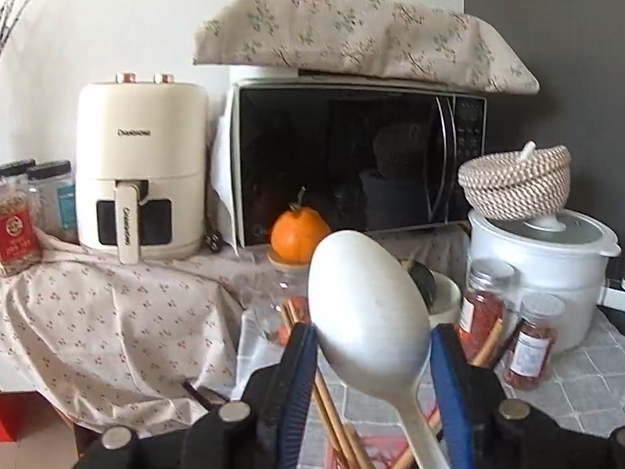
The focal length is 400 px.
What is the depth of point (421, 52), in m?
0.595
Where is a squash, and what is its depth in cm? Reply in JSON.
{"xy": [297, 232], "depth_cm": 50.5}
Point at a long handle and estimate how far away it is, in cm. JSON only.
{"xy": [434, 467], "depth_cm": 11.0}
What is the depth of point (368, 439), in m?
0.285
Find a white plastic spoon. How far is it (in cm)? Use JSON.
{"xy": [369, 317], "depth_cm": 12.4}
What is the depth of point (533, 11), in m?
0.742
